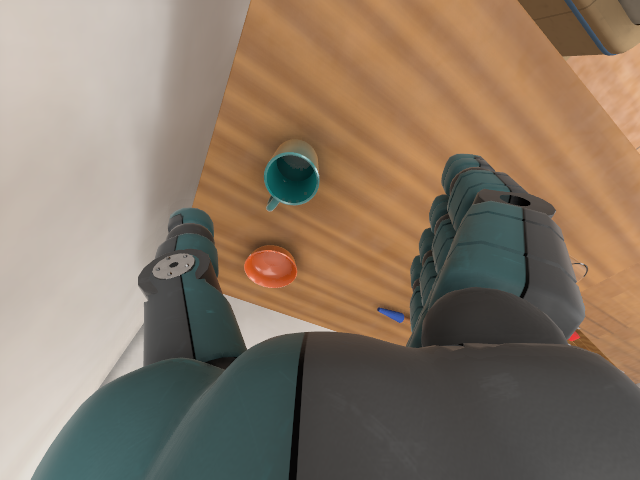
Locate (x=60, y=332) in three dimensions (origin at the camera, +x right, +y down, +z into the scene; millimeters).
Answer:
(-412, 147, 357)

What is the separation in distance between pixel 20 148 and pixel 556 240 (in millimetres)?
343

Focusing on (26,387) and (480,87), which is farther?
(26,387)

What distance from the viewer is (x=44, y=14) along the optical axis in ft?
0.524

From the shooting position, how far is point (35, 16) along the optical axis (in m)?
0.156

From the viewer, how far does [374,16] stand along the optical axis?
24.9 centimetres

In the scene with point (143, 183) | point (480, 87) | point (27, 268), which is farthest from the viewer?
point (143, 183)

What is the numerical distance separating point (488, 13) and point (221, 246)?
19.75 inches

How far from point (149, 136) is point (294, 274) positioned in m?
0.326

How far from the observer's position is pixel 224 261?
468mm

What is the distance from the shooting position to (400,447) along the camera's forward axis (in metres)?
0.023

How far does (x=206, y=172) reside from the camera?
0.354 meters

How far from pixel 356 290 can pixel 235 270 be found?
27.5cm

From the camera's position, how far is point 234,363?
3.5 cm

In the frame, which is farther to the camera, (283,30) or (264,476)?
(283,30)

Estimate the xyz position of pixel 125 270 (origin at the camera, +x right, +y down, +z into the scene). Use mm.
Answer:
(-421, 66, 486)

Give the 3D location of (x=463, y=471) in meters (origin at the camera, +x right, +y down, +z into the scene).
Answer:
(0.014, 0.023, 0.022)

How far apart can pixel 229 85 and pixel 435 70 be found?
25.8 cm

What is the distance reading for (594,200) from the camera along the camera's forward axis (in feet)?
1.267

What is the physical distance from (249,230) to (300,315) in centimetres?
28.0

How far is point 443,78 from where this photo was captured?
282mm

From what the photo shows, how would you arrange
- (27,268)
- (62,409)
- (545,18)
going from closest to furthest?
(27,268) < (62,409) < (545,18)
